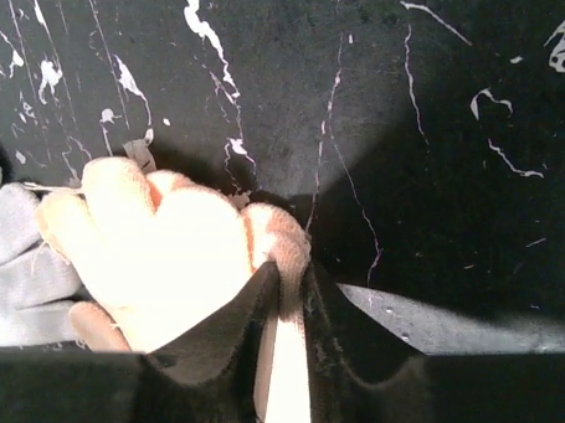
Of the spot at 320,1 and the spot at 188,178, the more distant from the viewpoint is the spot at 188,178.
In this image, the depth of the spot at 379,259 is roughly 13.7cm.
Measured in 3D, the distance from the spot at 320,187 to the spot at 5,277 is 21.6cm.
